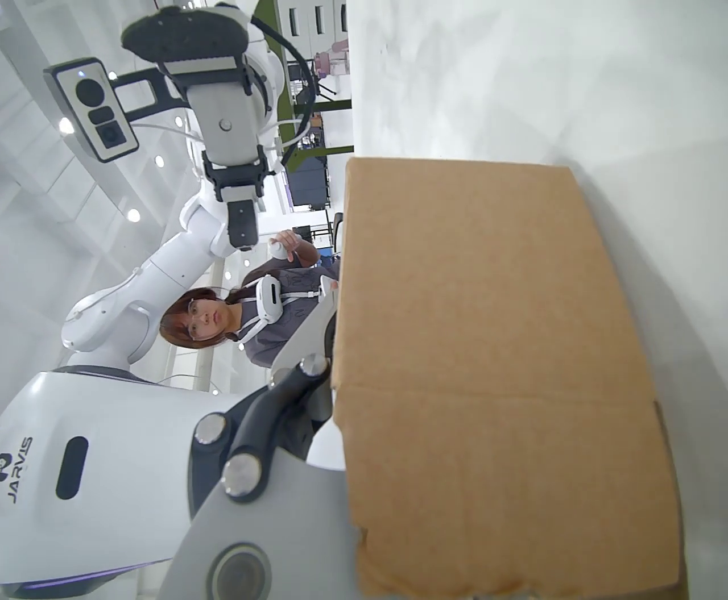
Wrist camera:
I'm trying to tell which is farther from the camera, the spot at (100, 195) or the spot at (232, 233). The spot at (100, 195).
does the camera sit more than 3.1 centimetres from the spot at (219, 455)
Return a boolean. True
What distance is the spot at (604, 92) from the camera at? (in cm) Around 7.5 centimetres.
